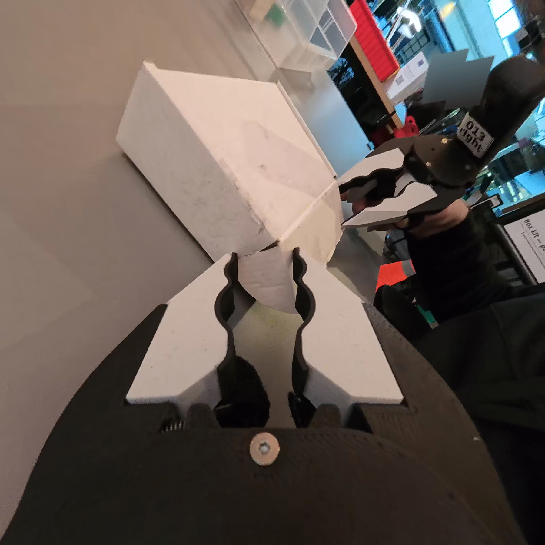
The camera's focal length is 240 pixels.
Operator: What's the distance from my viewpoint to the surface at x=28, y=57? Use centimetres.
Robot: Approximately 13.5 cm.
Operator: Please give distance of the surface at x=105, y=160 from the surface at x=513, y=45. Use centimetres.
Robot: Approximately 747.5 cm.
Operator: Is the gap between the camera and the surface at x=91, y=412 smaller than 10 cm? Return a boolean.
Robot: True
